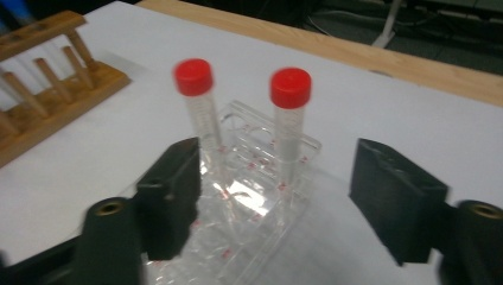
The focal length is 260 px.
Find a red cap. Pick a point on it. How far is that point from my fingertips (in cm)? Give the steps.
Where the fingertips would meet: at (271, 157), depth ≈ 11.2 cm
Red cap: at (291, 80), depth ≈ 12.5 cm
Ahead = object depth − fingertip depth = 12.5 − 11.2 = 1.3 cm
Right of the fingertips ≈ 1.1 cm
Down from the fingertips ≈ -3.6 cm
Straight-line distance = √(ahead² + right² + down²) = √(1.3² + 1.1² + (-3.6)²) = 4.0 cm
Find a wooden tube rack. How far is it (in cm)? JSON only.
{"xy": [51, 108], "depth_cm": 30.1}
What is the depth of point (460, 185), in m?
0.22
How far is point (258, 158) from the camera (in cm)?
25.1
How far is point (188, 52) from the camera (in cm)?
39.4
